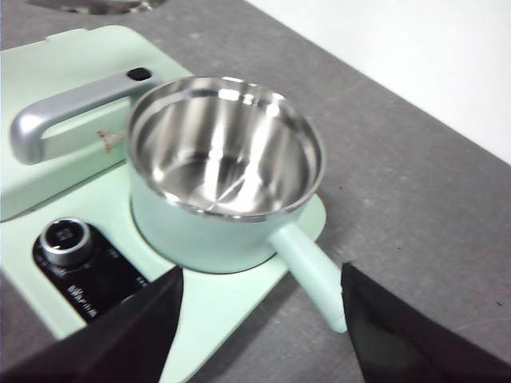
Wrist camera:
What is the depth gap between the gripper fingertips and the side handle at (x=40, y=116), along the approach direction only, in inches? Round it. 7in
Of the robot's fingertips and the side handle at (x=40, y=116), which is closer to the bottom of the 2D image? the robot's fingertips
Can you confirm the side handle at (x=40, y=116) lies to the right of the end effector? no
